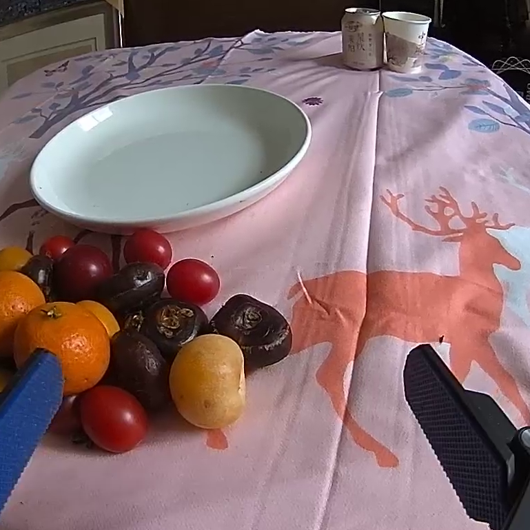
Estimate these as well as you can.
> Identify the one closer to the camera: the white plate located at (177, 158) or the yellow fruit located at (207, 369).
The yellow fruit
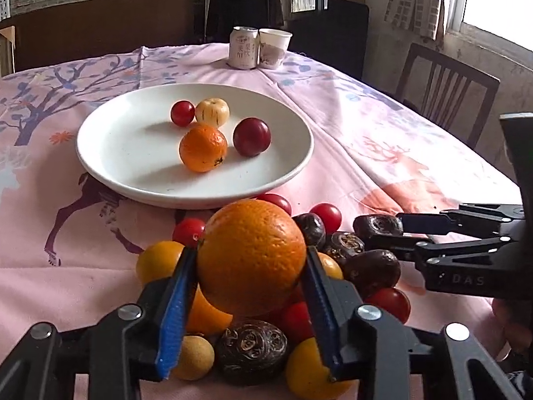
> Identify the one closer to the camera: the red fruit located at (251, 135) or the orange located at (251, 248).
The orange
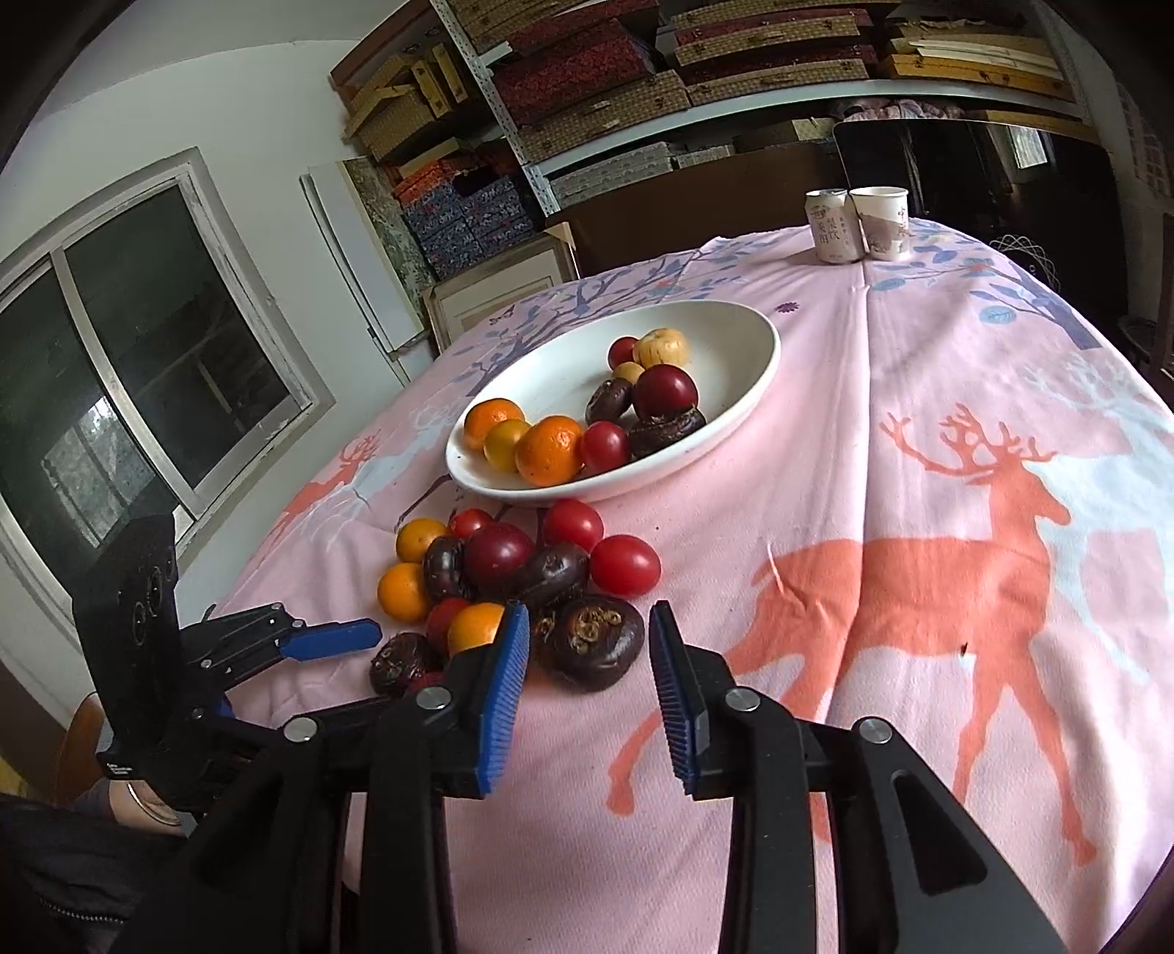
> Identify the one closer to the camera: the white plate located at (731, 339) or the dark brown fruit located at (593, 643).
The dark brown fruit
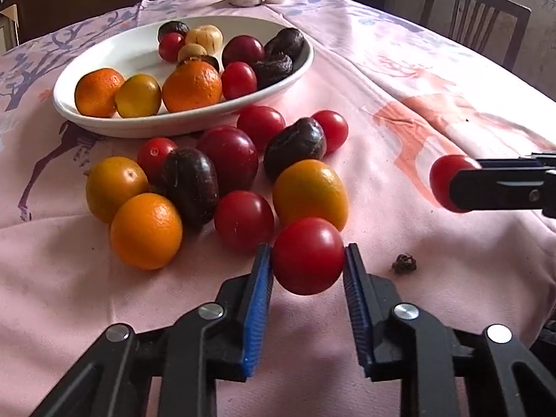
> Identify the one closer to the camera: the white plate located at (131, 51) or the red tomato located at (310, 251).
The red tomato
